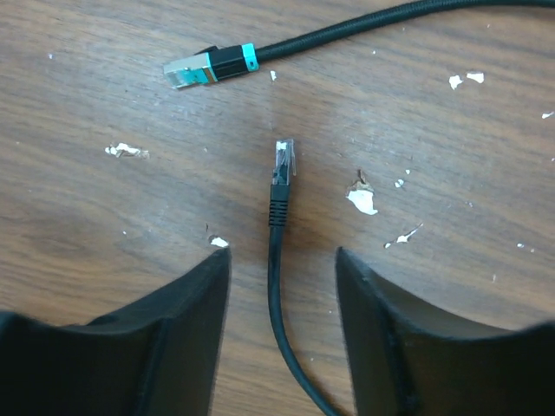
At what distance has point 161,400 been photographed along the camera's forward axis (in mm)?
69

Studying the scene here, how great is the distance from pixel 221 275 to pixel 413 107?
121 millimetres

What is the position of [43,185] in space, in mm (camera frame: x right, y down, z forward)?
(-129, -15, 181)

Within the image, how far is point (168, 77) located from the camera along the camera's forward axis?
16.0 centimetres

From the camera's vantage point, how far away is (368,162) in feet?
0.565

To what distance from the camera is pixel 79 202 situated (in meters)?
0.183

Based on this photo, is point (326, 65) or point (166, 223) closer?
point (326, 65)

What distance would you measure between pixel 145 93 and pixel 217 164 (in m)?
0.050

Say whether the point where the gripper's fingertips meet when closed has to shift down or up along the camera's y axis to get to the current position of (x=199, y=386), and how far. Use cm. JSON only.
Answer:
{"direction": "down", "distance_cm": 3.0}

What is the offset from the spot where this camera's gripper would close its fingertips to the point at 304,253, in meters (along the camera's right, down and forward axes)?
(0.012, 0.004, 0.035)

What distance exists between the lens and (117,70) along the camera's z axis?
0.167m

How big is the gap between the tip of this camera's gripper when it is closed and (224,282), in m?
0.030

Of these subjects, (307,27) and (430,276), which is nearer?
(307,27)

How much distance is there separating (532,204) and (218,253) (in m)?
0.161

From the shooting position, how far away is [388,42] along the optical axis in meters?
0.159

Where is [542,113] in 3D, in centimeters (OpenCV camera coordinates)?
(12.6, -4.8, 16.4)

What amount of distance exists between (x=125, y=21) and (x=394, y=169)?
150mm

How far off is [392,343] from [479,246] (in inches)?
5.49

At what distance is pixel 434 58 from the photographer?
0.526 ft

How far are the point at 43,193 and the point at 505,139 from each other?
0.241 meters

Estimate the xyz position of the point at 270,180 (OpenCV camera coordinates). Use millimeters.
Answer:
(-7, -17, 176)

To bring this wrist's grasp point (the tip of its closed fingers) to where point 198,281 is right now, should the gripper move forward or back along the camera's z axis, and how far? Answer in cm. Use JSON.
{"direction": "back", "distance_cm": 4.7}

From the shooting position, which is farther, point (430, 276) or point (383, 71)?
point (430, 276)

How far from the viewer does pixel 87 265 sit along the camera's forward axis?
19.1cm

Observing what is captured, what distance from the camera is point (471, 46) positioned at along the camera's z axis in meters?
0.158
